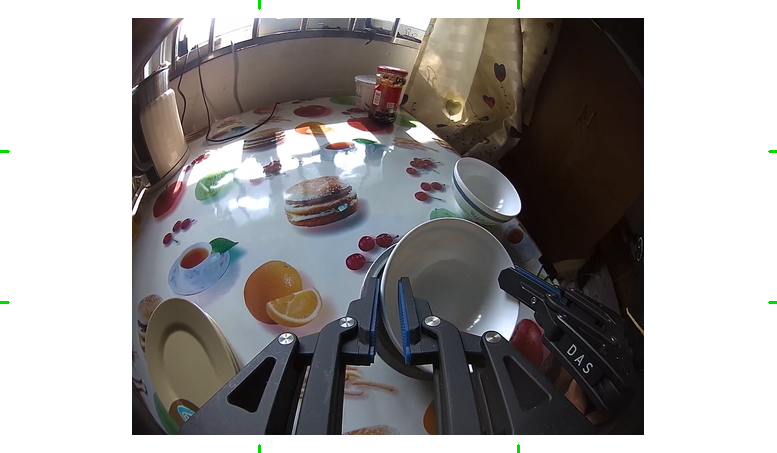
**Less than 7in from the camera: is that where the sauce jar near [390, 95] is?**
Nope

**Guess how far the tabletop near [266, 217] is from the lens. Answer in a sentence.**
That's 8.0in.

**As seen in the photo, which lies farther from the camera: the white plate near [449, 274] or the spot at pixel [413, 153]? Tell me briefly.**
The spot at pixel [413, 153], by depth.

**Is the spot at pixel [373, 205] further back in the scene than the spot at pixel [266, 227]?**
Yep

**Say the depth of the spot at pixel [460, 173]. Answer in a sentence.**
It's roughly 9.9in from the lens.

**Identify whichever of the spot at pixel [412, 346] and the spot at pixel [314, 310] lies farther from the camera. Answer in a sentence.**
The spot at pixel [314, 310] is the more distant one.

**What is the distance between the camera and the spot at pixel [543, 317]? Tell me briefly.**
3.0in.

